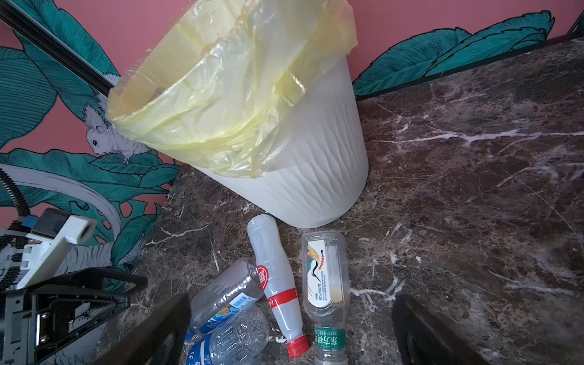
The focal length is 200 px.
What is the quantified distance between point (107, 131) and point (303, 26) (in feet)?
2.458

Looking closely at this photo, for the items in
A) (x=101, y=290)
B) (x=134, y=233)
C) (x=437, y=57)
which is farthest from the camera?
(x=134, y=233)

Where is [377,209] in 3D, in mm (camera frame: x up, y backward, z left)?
(-33, -336, -144)

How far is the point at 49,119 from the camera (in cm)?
52.8

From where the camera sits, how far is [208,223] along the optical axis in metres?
0.533

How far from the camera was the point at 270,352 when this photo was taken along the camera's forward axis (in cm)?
31.6

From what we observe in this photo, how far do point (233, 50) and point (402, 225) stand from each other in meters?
0.302

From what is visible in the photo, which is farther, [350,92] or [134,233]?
[134,233]

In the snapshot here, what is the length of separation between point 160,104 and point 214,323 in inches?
12.40

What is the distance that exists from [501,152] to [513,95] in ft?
0.322

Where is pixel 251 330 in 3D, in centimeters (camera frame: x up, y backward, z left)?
(-19.3, -29.6, 5.5)

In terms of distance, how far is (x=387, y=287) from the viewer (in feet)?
0.921

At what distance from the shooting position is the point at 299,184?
0.255 metres

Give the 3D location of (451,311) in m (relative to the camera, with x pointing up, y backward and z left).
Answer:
(-0.135, -0.239, -0.191)

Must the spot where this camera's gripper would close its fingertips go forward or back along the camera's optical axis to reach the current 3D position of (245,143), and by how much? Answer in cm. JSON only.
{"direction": "forward", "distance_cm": 7.5}

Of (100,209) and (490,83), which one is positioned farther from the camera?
(100,209)

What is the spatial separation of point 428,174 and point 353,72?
0.886 ft

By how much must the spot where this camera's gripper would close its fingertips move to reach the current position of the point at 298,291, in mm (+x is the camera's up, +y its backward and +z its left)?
(-108, -241, -15)

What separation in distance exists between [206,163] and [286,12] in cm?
12.6

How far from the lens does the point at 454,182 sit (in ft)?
0.976

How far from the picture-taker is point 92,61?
1.865 ft

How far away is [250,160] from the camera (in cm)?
18.3

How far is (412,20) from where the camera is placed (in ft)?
1.188

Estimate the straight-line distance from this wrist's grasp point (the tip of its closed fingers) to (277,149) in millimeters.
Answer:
116

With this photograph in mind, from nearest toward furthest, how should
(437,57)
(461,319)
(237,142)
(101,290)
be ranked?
(237,142)
(461,319)
(101,290)
(437,57)

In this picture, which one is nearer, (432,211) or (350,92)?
(350,92)

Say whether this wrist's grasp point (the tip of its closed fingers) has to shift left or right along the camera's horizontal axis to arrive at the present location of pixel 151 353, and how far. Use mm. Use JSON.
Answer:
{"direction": "left", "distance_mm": 48}
